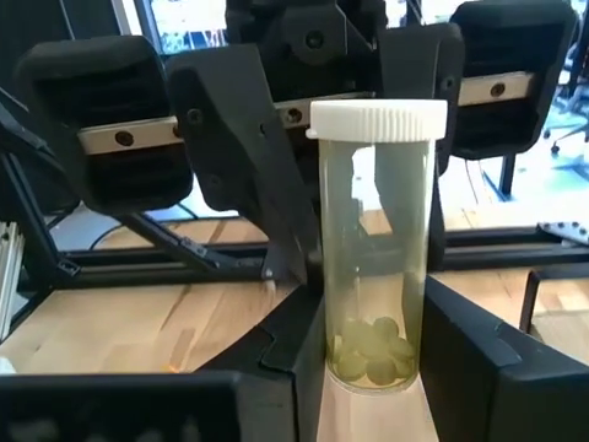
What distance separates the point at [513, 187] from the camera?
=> Approx. 251.2 centimetres.
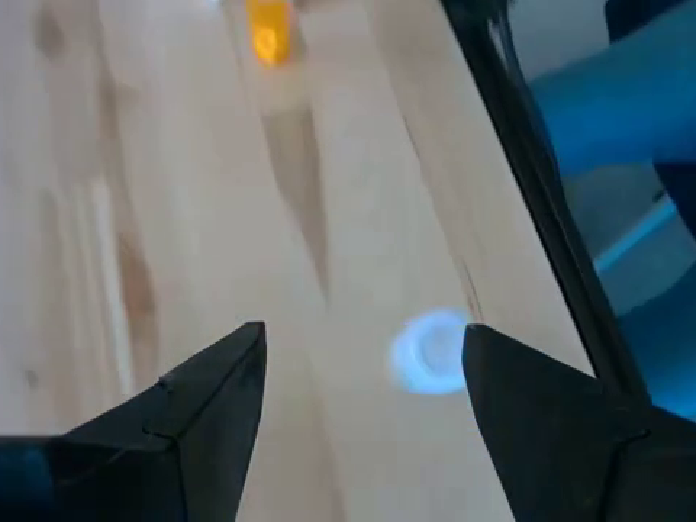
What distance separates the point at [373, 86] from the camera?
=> Approx. 29.3 centimetres.
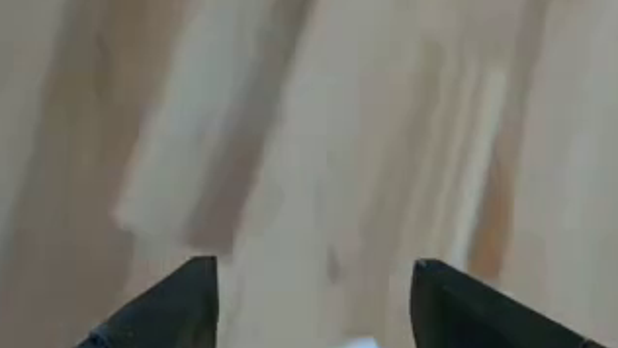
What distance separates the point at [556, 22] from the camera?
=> Approx. 28.3 centimetres.
